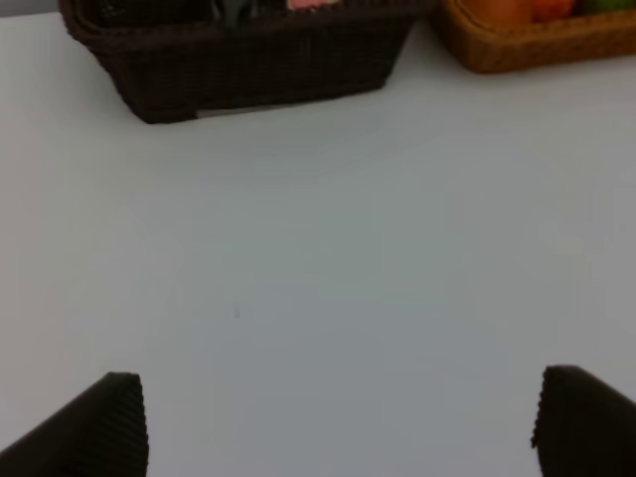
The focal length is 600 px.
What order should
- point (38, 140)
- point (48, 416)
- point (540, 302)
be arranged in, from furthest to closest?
point (38, 140)
point (540, 302)
point (48, 416)

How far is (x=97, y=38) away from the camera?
0.41 m

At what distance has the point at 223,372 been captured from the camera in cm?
37.2

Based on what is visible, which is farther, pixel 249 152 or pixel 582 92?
pixel 582 92

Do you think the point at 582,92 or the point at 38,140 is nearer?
the point at 38,140

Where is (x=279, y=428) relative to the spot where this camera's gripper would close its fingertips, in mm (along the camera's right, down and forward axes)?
(-28, 79, 230)

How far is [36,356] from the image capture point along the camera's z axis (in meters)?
0.37

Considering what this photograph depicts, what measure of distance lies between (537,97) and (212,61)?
0.985 ft

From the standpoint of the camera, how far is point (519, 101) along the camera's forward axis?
0.55 meters

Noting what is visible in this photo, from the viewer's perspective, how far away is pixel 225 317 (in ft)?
1.30

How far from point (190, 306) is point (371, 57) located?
0.25m

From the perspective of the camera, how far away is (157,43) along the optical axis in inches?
16.19

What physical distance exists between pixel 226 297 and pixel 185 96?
16.9 cm

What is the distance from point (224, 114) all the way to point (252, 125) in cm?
2.6

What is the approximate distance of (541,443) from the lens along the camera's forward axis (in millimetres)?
121

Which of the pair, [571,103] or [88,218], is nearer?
[88,218]

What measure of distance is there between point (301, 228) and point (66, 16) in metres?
0.22

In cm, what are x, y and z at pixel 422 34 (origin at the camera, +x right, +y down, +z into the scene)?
(10.0, -20.7, 60.7)

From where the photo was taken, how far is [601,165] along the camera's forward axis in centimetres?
51.1

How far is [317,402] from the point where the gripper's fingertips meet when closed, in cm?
25.1

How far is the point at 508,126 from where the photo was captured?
0.53 metres

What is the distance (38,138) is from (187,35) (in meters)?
0.15

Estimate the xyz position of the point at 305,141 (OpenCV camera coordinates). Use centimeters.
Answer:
(-1.4, -8.3, 50.0)

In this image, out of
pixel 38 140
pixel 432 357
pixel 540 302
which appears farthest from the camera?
pixel 38 140

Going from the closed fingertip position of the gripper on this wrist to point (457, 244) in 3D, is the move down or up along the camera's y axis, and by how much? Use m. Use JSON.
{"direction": "up", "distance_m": 0.028}

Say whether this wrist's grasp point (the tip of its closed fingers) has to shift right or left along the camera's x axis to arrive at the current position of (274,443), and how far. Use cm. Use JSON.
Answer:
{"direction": "left", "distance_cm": 3.1}

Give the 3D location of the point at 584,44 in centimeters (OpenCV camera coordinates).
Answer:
(23.6, -17.7, 54.7)
